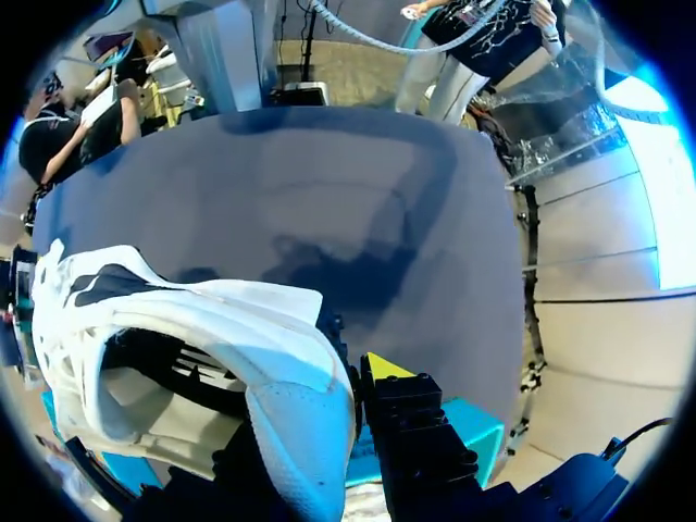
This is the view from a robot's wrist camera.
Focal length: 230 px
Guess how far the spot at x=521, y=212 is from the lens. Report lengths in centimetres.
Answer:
Approximately 147.6 cm.
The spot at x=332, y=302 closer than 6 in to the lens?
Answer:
no
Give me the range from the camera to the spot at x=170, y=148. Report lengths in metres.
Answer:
Estimated at 0.337 m.
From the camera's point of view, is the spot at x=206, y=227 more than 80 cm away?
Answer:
no
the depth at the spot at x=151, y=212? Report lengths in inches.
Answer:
Its depth is about 12.7 in.
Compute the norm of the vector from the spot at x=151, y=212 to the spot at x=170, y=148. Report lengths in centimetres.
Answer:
Somewhere around 14.9 cm.
